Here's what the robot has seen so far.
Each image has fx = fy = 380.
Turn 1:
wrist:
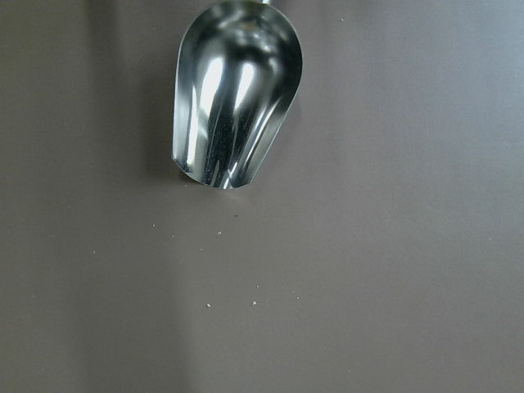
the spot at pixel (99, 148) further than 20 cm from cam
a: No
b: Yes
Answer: b
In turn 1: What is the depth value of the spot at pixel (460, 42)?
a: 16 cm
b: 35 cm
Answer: b
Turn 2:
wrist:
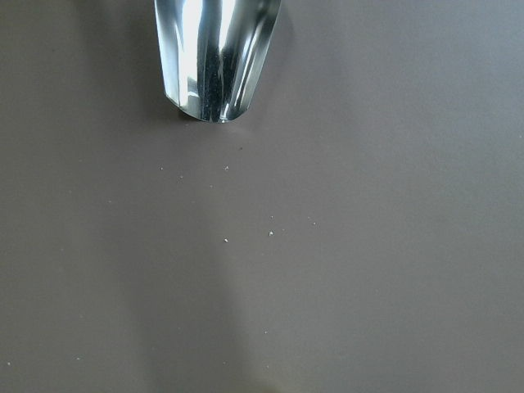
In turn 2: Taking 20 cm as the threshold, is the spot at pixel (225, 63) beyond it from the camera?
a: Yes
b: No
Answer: a
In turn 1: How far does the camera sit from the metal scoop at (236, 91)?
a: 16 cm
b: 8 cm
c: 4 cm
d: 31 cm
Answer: d
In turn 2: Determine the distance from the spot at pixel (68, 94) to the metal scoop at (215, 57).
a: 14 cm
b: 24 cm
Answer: a
